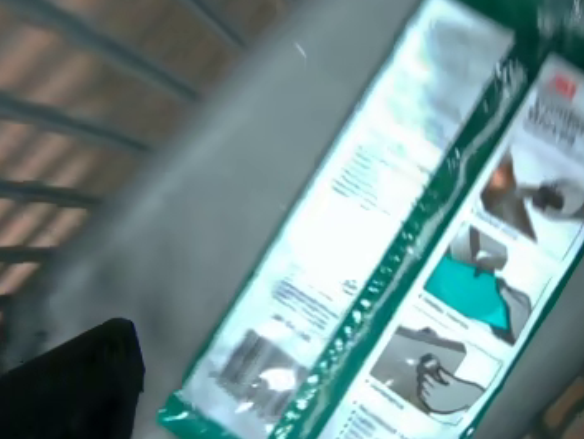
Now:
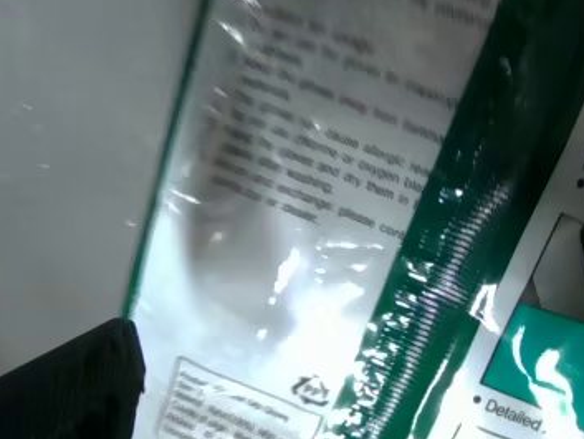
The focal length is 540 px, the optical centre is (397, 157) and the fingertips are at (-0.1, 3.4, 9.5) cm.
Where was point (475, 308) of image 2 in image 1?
[426, 256]
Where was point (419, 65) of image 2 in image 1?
[421, 159]
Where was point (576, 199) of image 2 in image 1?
[469, 215]
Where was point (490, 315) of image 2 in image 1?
[431, 260]
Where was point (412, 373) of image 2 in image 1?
[396, 283]
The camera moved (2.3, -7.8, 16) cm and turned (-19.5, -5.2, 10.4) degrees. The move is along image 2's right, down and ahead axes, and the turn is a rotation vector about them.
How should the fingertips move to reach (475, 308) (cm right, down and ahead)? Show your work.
In image 1: (426, 256)
Lens distortion: small
Corrected for the turn = (426, 256) rotated by (19.5, 5.2, -10.4) degrees = (476, 60)
Shift in y = 60 − 308 = -248 px
Pixels from centre = 60 − 157 = -97 px
Depth = (focal length × move down − pixels from centre × move ahead) ÷ shift = (540 × (-7.8) − (-97) × 16) ÷ (-248) = (-4212 − (-1552)) ÷ (-248) = -2660 ÷ (-248) = 10.7 cm
Right of the camera = (x − centre x) × depth ÷ focal length = (475 − 397) × 10.7 ÷ 540 = 1.5 cm
Down from the camera = (y − centre y) × depth ÷ focal length = (308 − 157) × 10.7 ÷ 540 = 3.0 cm
Offset = (right, down, depth) − fingertips = (1.5, 3.0, 10.7) − (-0.1, 3.4, 9.5) = (1.6, -0.4, 1.2) cm
Between the fingers? maybe
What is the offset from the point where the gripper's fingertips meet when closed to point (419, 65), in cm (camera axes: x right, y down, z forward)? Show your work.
In image 1: (421, 159)
Lens distortion: small
Corrected for the turn = (421, 159) rotated by (19.5, 5.2, -10.4) degrees = (456, -41)
Shift in y = -41 − 65 = -106 px
Pixels from centre = -41 − 157 = -198 px
Depth = (focal length × move down − pixels from centre × move ahead) ÷ shift = (540 × (-7.8) − (-198) × 16) ÷ (-106) = (-4212 − (-3168)) ÷ (-106) = -1044 ÷ (-106) = 9.8 cm
Right of the camera = (x − centre x) × depth ÷ focal length = (419 − 397) × 9.8 ÷ 540 = 0.4 cm
Down from the camera = (y − centre y) × depth ÷ focal length = (65 − 157) × 9.8 ÷ 540 = -1.7 cm
Offset = (right, down, depth) − fingertips = (0.4, -1.7, 9.8) − (-0.1, 3.4, 9.5) = (0.5, -5.1, 0.3) cm
Between the fingers? no
